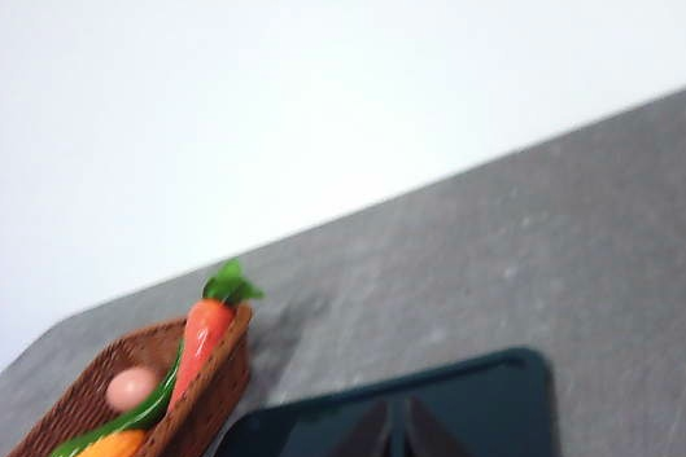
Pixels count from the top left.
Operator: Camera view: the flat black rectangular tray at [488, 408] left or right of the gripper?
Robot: Should be right.
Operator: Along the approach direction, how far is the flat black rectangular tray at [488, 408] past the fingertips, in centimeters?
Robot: Roughly 21.5 centimeters ahead of the tips.
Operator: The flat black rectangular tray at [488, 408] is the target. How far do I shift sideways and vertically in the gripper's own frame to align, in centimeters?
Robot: It's 6.0 centimeters to the right and 14.4 centimeters down in the gripper's frame.
